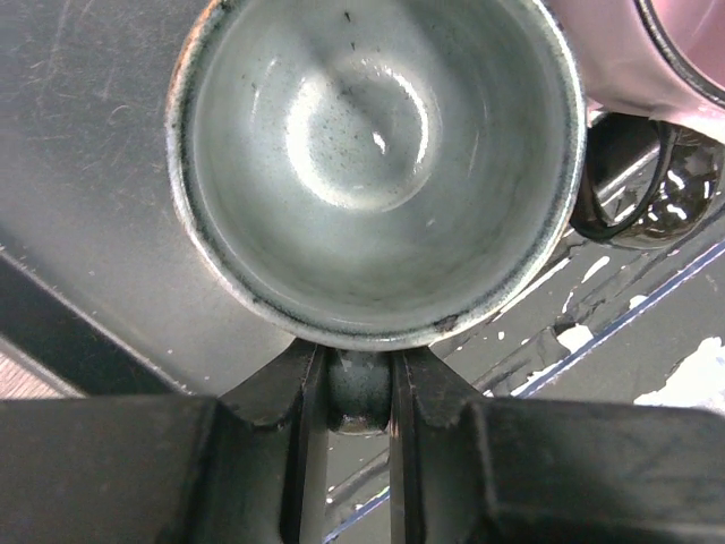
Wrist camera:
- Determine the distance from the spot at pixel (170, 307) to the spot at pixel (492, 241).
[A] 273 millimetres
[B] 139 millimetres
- B
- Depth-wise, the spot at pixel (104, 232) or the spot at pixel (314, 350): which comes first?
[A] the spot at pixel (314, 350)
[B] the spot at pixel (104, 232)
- A
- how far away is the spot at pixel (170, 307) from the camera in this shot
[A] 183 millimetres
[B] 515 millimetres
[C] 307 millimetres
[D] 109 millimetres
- A
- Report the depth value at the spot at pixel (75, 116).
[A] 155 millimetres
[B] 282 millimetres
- A
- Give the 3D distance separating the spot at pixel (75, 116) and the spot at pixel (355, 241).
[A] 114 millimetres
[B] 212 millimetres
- A
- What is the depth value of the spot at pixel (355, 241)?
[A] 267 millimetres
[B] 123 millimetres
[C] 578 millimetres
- B
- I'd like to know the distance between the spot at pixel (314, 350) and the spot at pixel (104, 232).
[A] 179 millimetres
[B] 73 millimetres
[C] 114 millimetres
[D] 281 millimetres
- C
